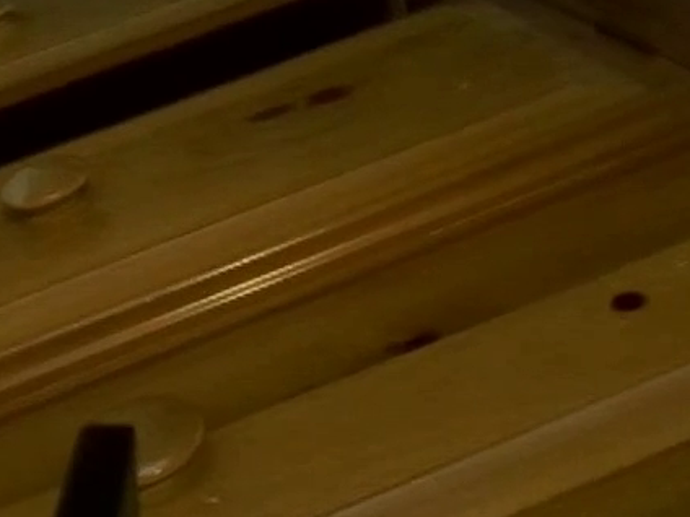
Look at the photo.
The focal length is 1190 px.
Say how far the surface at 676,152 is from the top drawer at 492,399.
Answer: Looks like 0.170 m.
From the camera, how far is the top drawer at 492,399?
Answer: The depth is 0.397 m.
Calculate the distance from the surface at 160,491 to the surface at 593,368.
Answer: 0.148 m or so.
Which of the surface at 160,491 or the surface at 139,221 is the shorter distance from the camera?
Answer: the surface at 160,491
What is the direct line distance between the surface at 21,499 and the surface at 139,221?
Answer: Best guess: 0.170 m.
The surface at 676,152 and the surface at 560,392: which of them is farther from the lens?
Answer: I'd go with the surface at 676,152.
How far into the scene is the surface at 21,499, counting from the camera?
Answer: Maybe 0.403 m.
